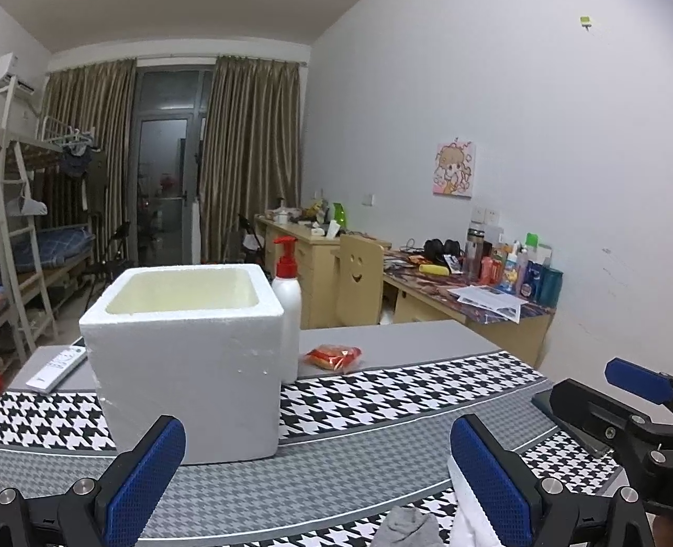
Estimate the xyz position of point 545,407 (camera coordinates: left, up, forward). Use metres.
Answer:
(-0.328, -0.190, 0.388)

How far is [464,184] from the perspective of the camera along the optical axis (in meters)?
1.53

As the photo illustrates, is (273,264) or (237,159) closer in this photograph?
(273,264)

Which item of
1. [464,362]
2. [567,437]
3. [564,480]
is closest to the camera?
[564,480]

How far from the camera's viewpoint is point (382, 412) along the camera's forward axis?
38.2 cm

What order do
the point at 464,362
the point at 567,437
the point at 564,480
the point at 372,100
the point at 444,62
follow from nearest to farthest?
1. the point at 564,480
2. the point at 567,437
3. the point at 464,362
4. the point at 444,62
5. the point at 372,100

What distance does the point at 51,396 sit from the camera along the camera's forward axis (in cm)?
28.7

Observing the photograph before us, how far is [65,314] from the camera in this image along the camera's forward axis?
6.953 feet

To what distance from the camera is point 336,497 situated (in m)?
0.24

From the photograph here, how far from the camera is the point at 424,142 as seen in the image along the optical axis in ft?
5.90

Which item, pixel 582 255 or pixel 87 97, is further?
pixel 87 97

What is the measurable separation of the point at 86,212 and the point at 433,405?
3612mm

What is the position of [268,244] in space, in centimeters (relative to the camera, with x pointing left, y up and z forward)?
(64.2, 28.8, 303.6)

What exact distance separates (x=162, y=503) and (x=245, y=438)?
10.5cm

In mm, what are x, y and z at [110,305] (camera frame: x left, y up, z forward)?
(201, -22, 236)

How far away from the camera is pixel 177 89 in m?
3.13

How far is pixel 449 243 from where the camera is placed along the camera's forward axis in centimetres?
145.3

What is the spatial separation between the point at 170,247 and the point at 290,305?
3756 mm

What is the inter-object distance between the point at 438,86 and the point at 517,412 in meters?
1.84

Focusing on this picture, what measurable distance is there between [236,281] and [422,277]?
0.92 m

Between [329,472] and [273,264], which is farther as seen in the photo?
[273,264]

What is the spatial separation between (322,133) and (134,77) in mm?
2388

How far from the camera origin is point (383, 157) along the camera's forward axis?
2.21 m
